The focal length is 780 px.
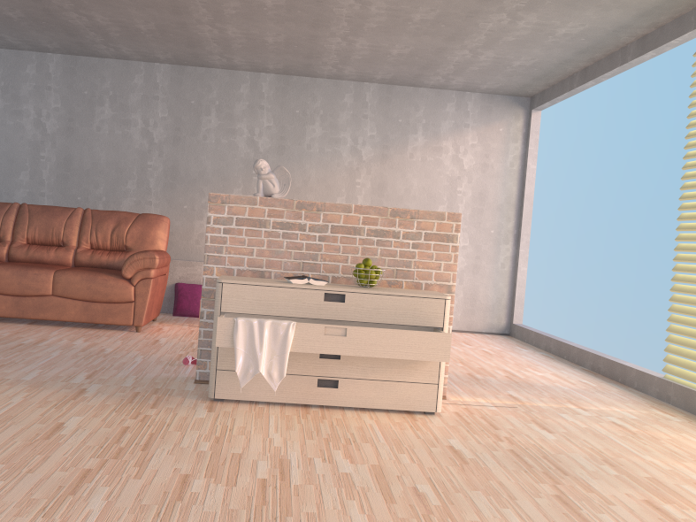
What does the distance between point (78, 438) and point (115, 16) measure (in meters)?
4.16

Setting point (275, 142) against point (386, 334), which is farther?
point (275, 142)

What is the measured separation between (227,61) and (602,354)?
14.1ft

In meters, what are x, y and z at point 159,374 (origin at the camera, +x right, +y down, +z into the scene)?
(-1.08, 0.65, 4.48)

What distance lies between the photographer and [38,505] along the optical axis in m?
2.28

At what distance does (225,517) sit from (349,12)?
4.18 metres

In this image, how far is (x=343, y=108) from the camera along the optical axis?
7.98 meters

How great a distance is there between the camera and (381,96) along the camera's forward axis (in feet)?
26.3

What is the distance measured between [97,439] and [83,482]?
1.76ft

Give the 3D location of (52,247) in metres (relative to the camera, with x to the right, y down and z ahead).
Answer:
(-2.55, -0.12, 6.72)

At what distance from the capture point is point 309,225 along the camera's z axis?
4345mm

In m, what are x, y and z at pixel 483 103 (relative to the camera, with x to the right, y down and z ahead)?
(1.39, -1.61, 8.12)

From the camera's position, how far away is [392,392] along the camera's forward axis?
13.0 ft

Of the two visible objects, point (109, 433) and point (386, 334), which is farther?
point (386, 334)

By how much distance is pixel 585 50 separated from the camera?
20.3 ft

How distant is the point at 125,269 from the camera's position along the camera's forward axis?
20.1ft

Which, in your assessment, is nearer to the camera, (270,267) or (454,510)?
(454,510)

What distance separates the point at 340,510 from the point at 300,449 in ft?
2.30

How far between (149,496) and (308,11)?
13.5 feet

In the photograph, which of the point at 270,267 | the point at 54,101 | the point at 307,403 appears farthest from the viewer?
the point at 54,101

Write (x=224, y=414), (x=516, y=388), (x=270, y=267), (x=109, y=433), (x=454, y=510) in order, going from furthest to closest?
(x=516, y=388) > (x=270, y=267) > (x=224, y=414) > (x=109, y=433) > (x=454, y=510)

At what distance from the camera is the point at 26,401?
3568mm

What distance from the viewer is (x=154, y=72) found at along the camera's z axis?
781cm
